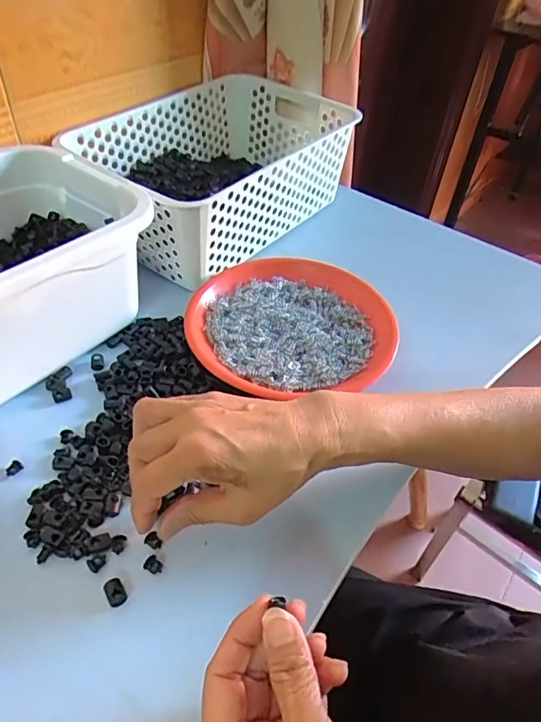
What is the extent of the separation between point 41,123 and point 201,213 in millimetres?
202

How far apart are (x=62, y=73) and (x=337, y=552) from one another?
51.0 cm

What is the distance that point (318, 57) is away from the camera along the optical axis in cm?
65.2

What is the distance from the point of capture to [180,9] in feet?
1.857

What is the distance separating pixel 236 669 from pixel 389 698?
150mm

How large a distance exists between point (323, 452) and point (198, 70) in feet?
1.768

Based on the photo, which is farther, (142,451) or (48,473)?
(48,473)

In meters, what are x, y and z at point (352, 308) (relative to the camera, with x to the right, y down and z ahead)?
(0.082, -0.052, 0.506)

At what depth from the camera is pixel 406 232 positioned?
0.675 meters

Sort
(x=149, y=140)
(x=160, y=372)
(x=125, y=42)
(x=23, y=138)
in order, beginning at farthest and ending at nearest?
(x=149, y=140)
(x=125, y=42)
(x=23, y=138)
(x=160, y=372)

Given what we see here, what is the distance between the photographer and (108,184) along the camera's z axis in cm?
45.2

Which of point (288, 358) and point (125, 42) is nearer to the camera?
point (288, 358)

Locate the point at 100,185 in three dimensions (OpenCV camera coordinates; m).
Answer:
(-0.153, -0.158, 0.457)

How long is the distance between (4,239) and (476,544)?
923 millimetres

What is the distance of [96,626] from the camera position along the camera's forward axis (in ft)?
0.988

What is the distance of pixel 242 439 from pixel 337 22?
54.8 centimetres

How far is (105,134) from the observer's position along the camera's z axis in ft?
1.823

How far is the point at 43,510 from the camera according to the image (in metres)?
0.347

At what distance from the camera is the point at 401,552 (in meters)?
1.052

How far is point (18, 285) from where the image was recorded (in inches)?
13.66

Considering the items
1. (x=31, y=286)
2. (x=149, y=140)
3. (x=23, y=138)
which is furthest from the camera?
(x=149, y=140)

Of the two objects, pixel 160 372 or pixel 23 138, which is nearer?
pixel 160 372

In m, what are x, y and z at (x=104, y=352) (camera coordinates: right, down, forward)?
(-0.151, -0.007, 0.463)
